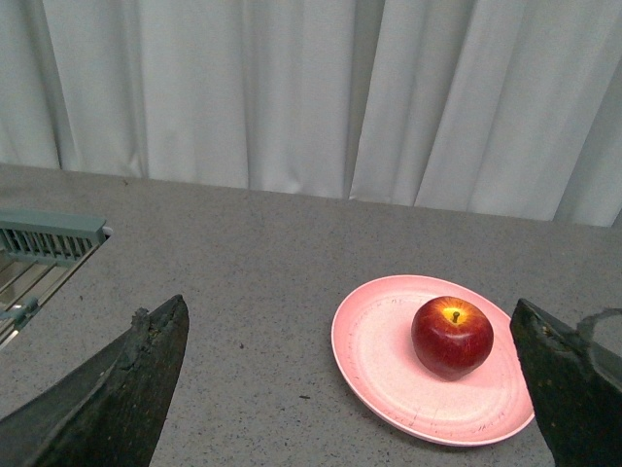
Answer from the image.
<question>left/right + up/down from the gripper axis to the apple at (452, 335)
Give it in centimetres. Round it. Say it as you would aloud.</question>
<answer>Right: thirteen centimetres / down: twenty-one centimetres.</answer>
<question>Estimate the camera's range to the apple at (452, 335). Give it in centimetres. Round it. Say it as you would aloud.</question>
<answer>Thirty-eight centimetres.</answer>
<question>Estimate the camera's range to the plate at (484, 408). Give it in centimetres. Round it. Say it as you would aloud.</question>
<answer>Thirty-nine centimetres.</answer>
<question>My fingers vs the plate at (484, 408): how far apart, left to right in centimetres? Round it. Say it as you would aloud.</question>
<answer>Right: seventeen centimetres.</answer>
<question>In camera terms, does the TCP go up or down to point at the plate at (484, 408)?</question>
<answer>Down.</answer>
